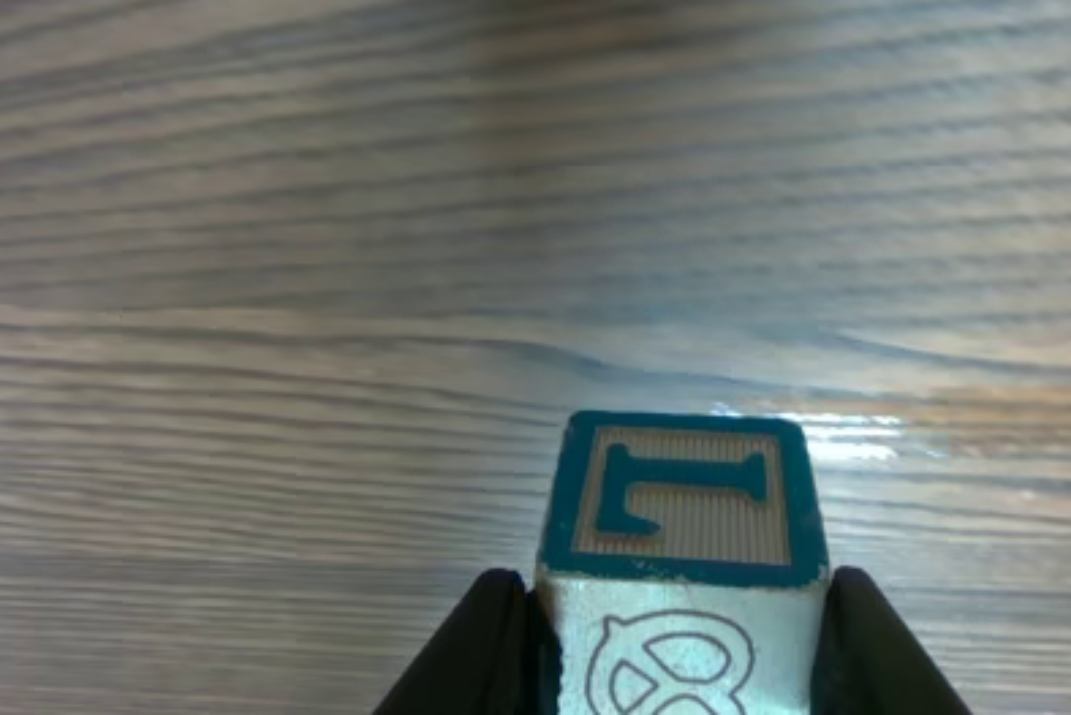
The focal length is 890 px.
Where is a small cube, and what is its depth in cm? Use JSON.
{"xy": [683, 574], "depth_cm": 8.6}
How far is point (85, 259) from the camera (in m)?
0.198
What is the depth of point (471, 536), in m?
0.226
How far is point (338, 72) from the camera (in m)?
0.177
